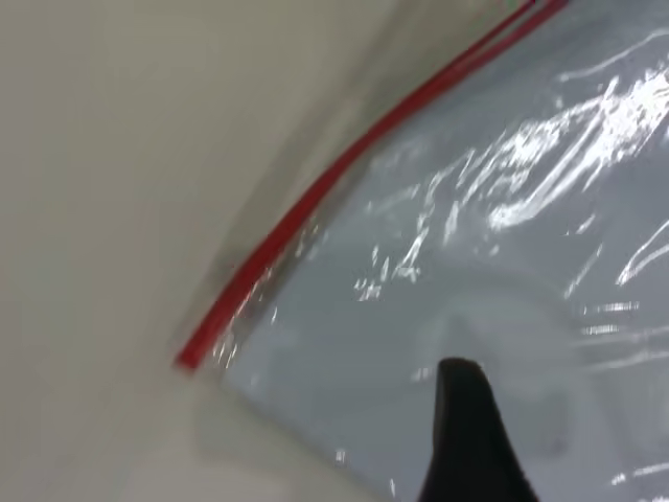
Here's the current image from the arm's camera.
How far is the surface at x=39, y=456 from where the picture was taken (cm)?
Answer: 27.7
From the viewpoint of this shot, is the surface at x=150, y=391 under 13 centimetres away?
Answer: no
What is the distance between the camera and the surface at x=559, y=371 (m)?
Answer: 0.276
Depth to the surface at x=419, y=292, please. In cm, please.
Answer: 27.6
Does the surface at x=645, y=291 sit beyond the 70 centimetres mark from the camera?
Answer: no
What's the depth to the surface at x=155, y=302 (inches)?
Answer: 11.1
